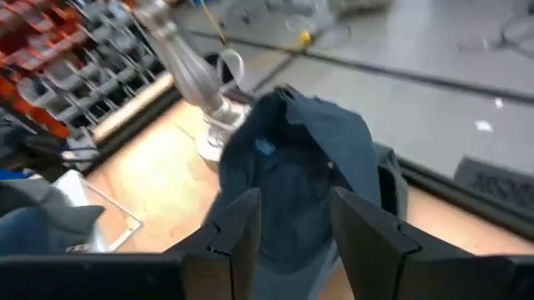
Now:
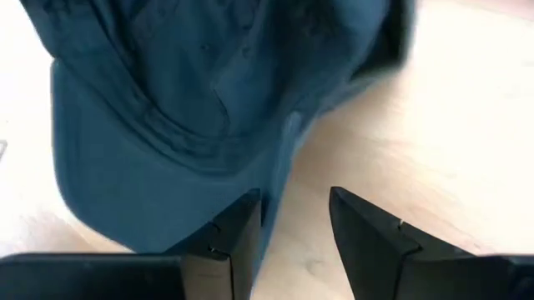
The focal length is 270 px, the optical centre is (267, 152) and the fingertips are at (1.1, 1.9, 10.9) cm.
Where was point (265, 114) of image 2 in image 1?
[321, 244]
